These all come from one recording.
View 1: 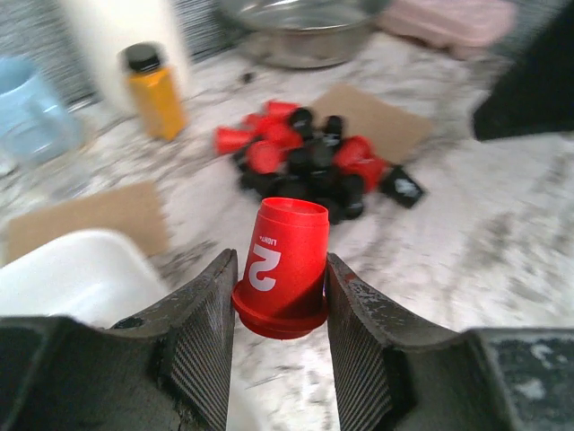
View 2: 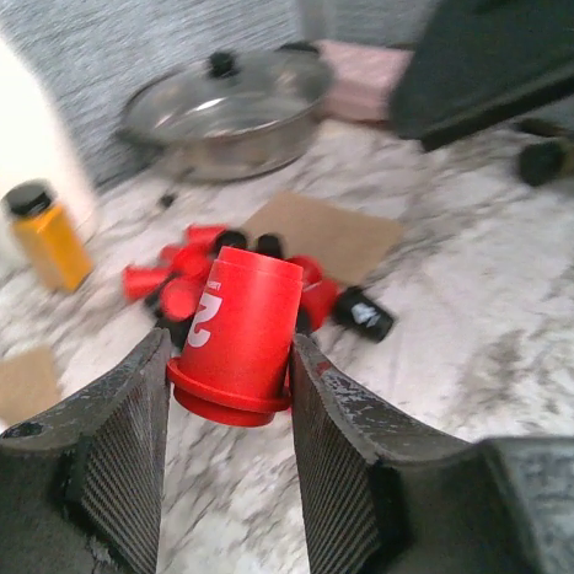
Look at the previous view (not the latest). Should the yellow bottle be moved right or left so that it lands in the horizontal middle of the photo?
Right

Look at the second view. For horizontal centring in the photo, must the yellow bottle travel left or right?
Right

